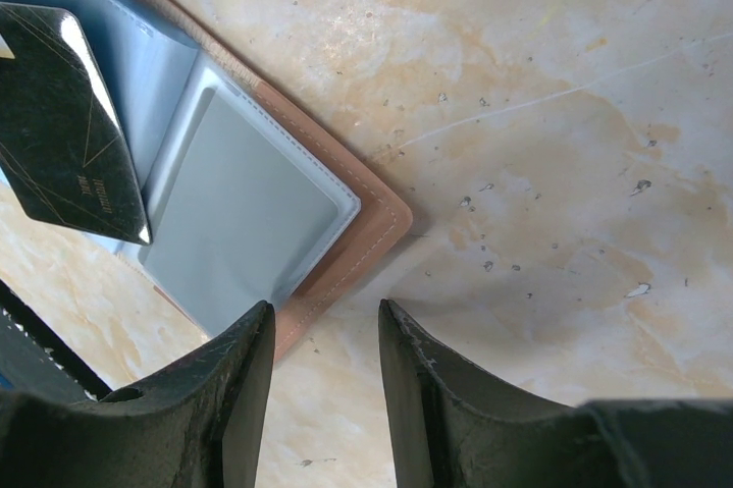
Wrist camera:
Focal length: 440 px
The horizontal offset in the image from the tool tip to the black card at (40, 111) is 83 millimetres to the left.
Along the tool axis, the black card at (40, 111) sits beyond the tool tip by 31 millimetres.
